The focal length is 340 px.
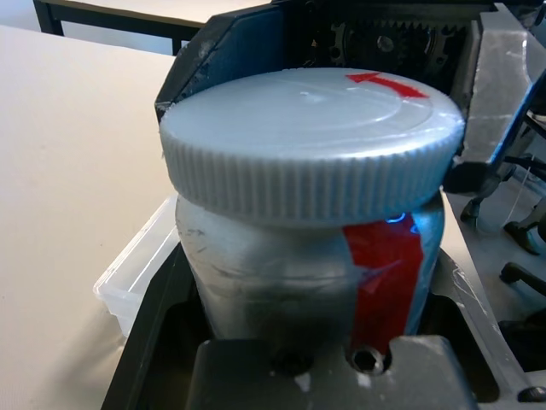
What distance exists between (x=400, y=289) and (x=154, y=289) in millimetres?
57

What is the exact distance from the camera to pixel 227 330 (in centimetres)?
7.7

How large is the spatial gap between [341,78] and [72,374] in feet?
0.641

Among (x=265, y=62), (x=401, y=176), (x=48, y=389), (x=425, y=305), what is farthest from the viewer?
(x=48, y=389)

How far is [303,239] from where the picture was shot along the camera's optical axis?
0.063 meters

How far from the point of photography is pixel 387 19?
0.116m

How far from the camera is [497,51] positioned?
7.6 cm

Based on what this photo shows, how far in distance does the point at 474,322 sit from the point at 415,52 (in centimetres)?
9.2

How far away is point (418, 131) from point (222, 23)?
7.4cm

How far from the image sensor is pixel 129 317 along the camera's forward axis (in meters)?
0.189

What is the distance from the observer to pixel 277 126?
63mm

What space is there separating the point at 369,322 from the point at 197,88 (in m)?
0.073

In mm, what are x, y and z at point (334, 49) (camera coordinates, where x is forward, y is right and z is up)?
(129, 22, 60)

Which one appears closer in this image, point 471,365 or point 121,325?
point 471,365

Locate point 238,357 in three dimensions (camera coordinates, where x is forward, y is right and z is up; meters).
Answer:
(0.060, -0.007, -0.027)

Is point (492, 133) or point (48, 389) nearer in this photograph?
point (492, 133)

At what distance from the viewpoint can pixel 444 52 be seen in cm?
11.4

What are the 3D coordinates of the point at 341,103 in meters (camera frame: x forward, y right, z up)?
(0.072, 0.014, 0.022)

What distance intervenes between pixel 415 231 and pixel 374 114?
0.024 meters

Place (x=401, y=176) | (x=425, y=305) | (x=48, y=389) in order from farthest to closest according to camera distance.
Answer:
1. (x=48, y=389)
2. (x=425, y=305)
3. (x=401, y=176)

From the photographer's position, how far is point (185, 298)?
79 mm

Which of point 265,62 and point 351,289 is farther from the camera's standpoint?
point 265,62

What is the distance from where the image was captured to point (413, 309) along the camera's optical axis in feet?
0.244
